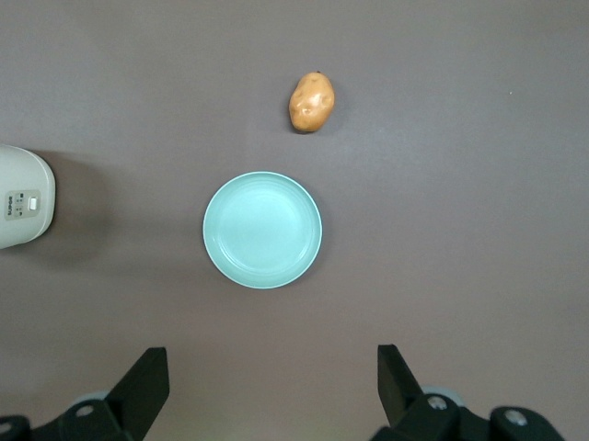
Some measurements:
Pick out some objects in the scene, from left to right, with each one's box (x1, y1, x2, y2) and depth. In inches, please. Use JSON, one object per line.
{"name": "white appliance", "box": [0, 144, 55, 249], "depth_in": 20.7}
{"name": "turquoise plate", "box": [203, 172, 322, 288], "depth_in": 23.9}
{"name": "brown potato", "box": [289, 72, 335, 132], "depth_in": 21.3}

